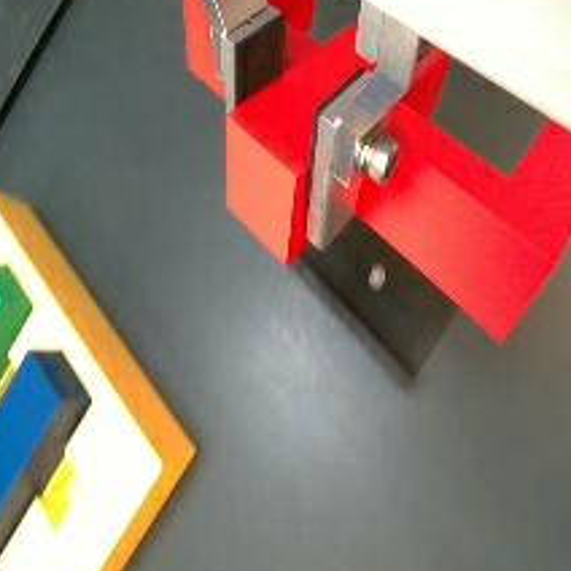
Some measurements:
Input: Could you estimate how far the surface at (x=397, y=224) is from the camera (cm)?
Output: about 15.7 cm
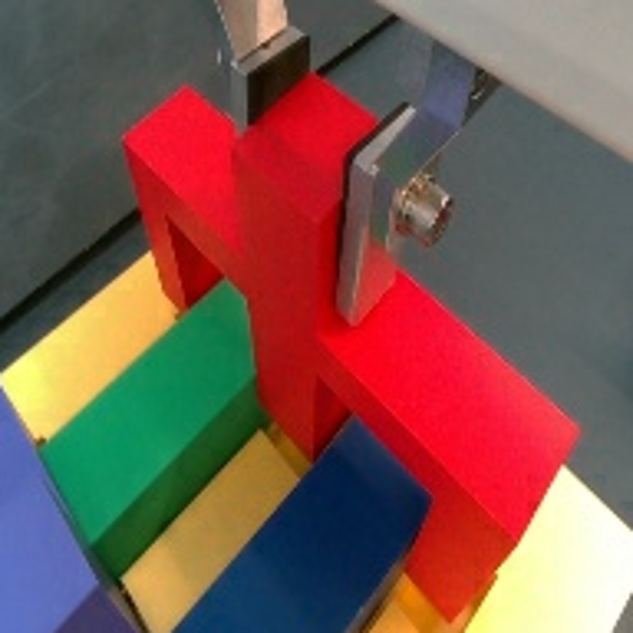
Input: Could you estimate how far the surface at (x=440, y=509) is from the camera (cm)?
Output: about 13.9 cm
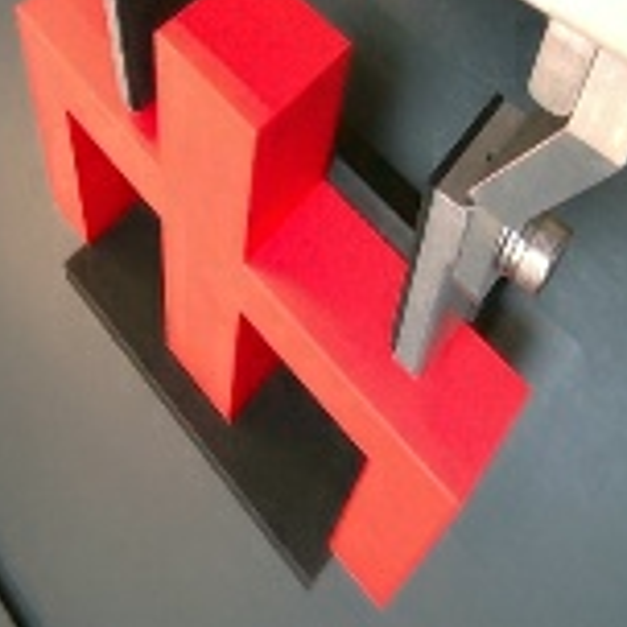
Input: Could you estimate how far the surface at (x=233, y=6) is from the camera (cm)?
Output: about 14.1 cm
